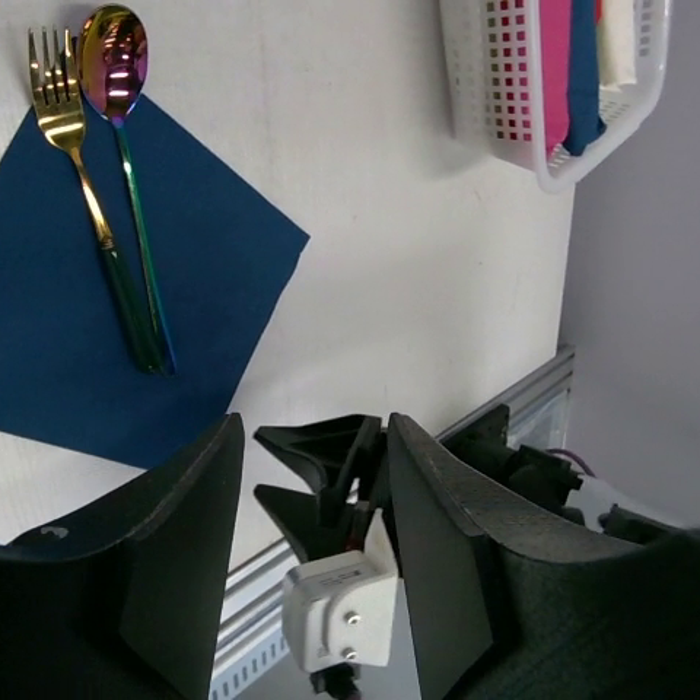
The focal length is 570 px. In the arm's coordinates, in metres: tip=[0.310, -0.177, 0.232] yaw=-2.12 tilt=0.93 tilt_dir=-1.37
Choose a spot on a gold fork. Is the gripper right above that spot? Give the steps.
Gold fork: pixel (67, 130)
Going straight down, the gripper lands at: (25, 301)
Gap right in the image ≈ 0.031 m
Gap up in the image ≈ 0.086 m
Image right, in the arm's axes = (cos(yaw), sin(yaw)) = (cos(-2.12), sin(-2.12)) = (-0.522, -0.853)
Image up, in the arm's axes = (-sin(yaw), cos(yaw)) = (0.853, -0.522)
Move = gap right × image right + gap up × image up = 0.031 × (-0.522, -0.853) + 0.086 × (0.853, -0.522) = (0.057, -0.071) m
Goal = tip + move = (0.310, -0.177) + (0.057, -0.071) = (0.367, -0.248) m
Distance to move = √(0.057² + (-0.071)²) = 0.091 m
Lined up (within 0.02 m)? 0.091 ≥ 0.02, so no
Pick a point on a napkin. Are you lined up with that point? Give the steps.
Napkin: pixel (67, 292)
Going straight down, the gripper lands at: (25, 301)
Gap right in the image ≈ 0.023 m
Gap up in the image ≈ 0.001 m
Image right, in the arm's axes = (cos(yaw), sin(yaw)) = (cos(-2.12), sin(-2.12)) = (-0.522, -0.853)
Image up, in the arm's axes = (-sin(yaw), cos(yaw)) = (0.853, -0.522)
Move = gap right × image right + gap up × image up = 0.023 × (-0.522, -0.853) + 0.001 × (0.853, -0.522) = (-0.011, -0.020) m
Goal = tip + move = (0.310, -0.177) + (-0.011, -0.020) = (0.299, -0.197) m
Distance to move = √((-0.011)² + (-0.020)²) = 0.023 m
Lined up (within 0.02 m)? 0.023 ≥ 0.02, so no
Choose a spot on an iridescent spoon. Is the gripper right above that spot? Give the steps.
Iridescent spoon: pixel (115, 72)
Going straight down, the gripper lands at: (25, 301)
Gap right in the image ≈ 0.052 m
Gap up in the image ≈ 0.113 m
Image right, in the arm's axes = (cos(yaw), sin(yaw)) = (cos(-2.12), sin(-2.12)) = (-0.522, -0.853)
Image up, in the arm's axes = (-sin(yaw), cos(yaw)) = (0.853, -0.522)
Move = gap right × image right + gap up × image up = 0.052 × (-0.522, -0.853) + 0.113 × (0.853, -0.522) = (0.069, -0.103) m
Goal = tip + move = (0.310, -0.177) + (0.069, -0.103) = (0.379, -0.280) m
Distance to move = √(0.069² + (-0.103)²) = 0.124 m
Lined up (within 0.02 m)? 0.124 ≥ 0.02, so no
